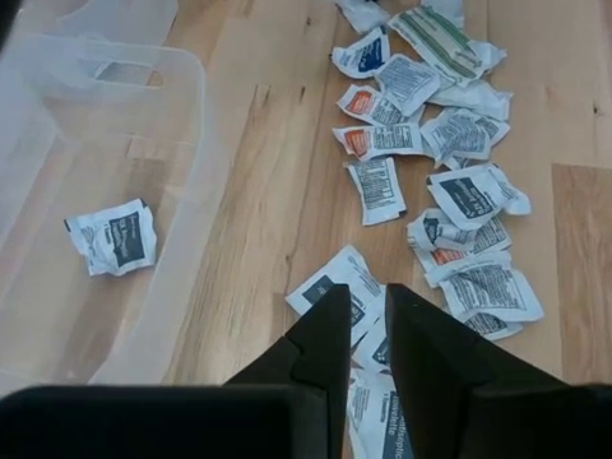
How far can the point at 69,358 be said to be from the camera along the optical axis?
0.839ft

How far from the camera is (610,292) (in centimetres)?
23.3

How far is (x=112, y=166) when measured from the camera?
1.016 feet

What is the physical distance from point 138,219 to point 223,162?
0.229ft

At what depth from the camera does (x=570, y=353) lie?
0.22 m

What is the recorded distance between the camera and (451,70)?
30.0cm

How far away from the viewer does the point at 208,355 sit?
0.25m

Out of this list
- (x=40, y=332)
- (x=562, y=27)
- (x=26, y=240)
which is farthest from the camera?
(x=562, y=27)

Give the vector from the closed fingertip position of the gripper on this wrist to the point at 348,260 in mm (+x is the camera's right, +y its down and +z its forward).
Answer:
(10, -1, 147)

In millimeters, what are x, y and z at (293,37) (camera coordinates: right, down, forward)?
(-9, -158, 343)

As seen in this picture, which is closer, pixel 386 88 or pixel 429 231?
pixel 429 231

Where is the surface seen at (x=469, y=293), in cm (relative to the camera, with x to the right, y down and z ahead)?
(9.5, 3.7, 23.2)

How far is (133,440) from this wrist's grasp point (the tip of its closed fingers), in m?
0.08

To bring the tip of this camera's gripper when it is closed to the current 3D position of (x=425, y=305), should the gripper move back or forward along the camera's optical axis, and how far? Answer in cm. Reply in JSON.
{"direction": "back", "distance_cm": 1.9}

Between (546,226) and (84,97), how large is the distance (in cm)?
35.6

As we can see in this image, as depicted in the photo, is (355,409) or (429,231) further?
(429,231)

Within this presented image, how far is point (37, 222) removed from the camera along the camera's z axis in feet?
0.98

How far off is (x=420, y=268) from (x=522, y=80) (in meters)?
0.17

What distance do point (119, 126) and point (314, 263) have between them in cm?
18.9

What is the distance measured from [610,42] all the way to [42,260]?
0.45 m

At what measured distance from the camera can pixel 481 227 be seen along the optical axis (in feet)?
0.82

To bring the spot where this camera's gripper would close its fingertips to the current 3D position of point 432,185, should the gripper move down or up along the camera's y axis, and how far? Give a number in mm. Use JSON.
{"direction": "up", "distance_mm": 49}

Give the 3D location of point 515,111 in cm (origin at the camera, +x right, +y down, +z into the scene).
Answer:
(15.3, -8.6, 29.1)

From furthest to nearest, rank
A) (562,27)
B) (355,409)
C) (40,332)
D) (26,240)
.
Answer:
1. (562,27)
2. (26,240)
3. (40,332)
4. (355,409)

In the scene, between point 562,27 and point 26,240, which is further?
point 562,27

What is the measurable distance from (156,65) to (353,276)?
0.24 metres

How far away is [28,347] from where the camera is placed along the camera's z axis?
0.26 metres
